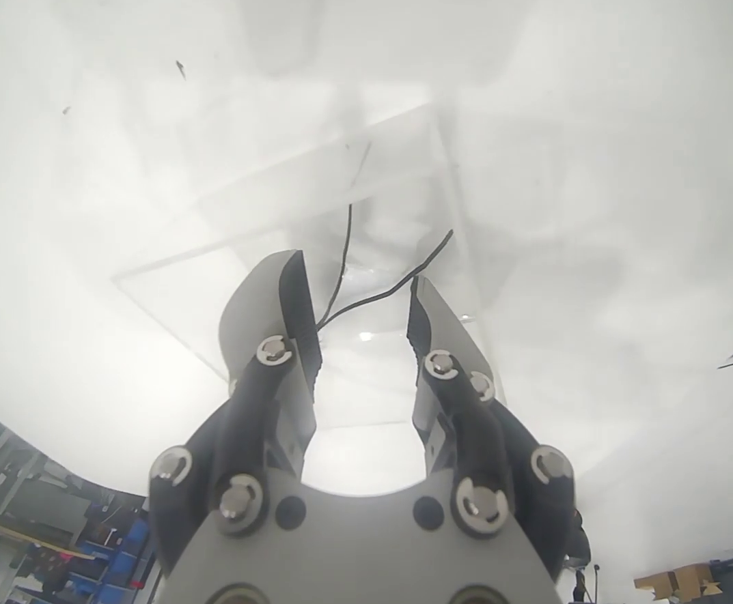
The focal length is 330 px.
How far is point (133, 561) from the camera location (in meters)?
4.128

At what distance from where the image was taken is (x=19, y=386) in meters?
0.262

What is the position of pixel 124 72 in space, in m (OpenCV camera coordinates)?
(-0.071, -0.067, 0.087)

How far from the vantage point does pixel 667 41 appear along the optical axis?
66 millimetres

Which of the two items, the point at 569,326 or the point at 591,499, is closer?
the point at 569,326

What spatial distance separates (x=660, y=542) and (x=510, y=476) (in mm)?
4069

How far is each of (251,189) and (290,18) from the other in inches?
2.01

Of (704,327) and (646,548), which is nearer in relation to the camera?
(704,327)

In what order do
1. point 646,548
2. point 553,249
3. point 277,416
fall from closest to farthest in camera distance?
1. point 277,416
2. point 553,249
3. point 646,548

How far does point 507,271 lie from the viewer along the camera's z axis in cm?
11.9

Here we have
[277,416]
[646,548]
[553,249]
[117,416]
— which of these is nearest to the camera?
[277,416]

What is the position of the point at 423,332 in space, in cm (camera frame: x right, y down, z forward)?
(1.8, 1.0, 10.4)

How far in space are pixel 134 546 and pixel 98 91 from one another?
5992mm

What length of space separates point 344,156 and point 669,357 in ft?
0.531

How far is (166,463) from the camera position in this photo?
0.234 ft

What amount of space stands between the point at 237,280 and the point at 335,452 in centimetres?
18.2

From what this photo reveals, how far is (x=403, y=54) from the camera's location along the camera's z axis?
77mm

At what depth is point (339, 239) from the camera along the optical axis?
0.119m

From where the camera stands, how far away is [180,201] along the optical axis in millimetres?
116

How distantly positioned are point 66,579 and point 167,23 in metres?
5.517

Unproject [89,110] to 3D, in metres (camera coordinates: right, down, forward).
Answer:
(-0.088, -0.061, 0.095)

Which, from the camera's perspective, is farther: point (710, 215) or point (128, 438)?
point (128, 438)

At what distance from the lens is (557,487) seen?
2.64 inches
